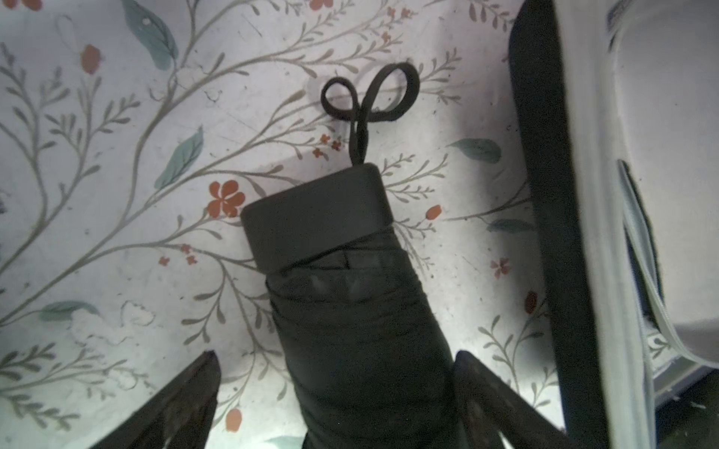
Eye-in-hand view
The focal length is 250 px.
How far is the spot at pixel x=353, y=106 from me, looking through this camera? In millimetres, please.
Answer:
108 millimetres
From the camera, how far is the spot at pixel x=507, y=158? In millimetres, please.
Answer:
121 millimetres
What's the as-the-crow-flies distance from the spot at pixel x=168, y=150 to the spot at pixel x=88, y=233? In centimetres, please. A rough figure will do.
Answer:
4 centimetres
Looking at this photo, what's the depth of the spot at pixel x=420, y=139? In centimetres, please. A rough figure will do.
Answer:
12 centimetres
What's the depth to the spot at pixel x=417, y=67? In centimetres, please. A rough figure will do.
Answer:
11 centimetres
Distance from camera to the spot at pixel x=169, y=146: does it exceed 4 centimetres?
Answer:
yes
